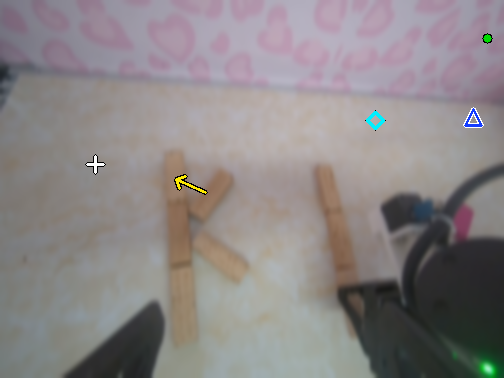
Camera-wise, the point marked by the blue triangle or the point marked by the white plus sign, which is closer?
It looks like the point marked by the white plus sign is nearer.
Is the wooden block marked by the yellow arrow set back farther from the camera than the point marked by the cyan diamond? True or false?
False
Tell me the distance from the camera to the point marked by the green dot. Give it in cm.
40.7 centimetres, roughly.
